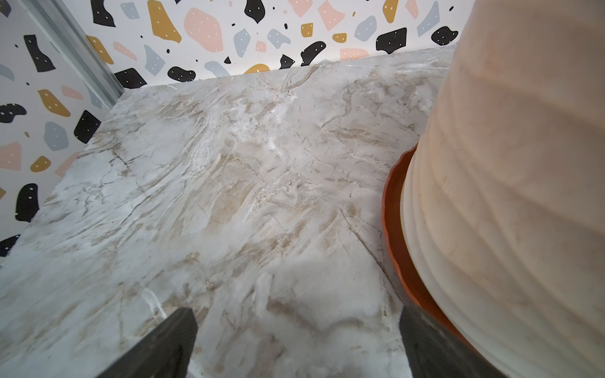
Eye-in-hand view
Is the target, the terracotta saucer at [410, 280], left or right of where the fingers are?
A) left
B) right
B
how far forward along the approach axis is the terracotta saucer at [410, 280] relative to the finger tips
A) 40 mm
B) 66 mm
A
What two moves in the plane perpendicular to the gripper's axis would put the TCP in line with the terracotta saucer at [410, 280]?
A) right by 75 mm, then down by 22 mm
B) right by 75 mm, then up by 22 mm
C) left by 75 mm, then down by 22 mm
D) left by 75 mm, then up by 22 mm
A
